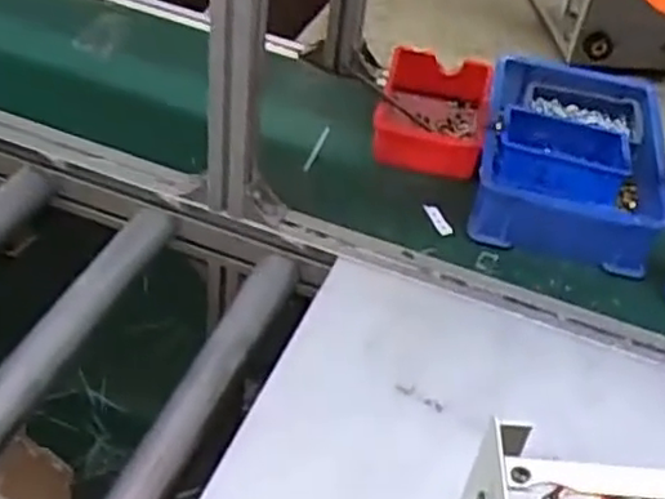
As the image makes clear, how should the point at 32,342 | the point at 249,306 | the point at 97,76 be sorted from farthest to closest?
the point at 97,76 → the point at 249,306 → the point at 32,342

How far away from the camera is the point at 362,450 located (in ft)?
2.356

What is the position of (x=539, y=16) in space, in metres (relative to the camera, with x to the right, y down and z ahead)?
(0.334, -0.377, 1.317)

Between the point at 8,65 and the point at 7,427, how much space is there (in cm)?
56.8

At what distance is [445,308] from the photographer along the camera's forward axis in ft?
2.700

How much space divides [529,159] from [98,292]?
478 mm

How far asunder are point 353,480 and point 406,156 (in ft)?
1.373

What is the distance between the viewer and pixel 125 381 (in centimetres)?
171.1

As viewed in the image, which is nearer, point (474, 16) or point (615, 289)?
point (615, 289)

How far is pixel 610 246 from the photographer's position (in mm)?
889

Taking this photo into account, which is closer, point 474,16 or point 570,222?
point 570,222

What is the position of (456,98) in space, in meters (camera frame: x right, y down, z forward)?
(0.167, -0.203, 1.102)

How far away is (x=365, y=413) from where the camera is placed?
2.420 ft

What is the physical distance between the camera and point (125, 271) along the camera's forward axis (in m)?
0.846

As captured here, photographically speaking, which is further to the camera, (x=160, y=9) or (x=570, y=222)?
(x=160, y=9)

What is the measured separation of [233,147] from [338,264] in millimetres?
161

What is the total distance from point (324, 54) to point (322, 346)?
0.519m

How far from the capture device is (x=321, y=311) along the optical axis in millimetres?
808

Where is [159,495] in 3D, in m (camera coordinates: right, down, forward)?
(-0.139, 0.198, 0.672)

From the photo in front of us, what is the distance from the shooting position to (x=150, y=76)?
120.1cm

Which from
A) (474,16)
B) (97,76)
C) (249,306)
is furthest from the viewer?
(474,16)

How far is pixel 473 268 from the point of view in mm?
881

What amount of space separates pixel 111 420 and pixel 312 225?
0.921 metres
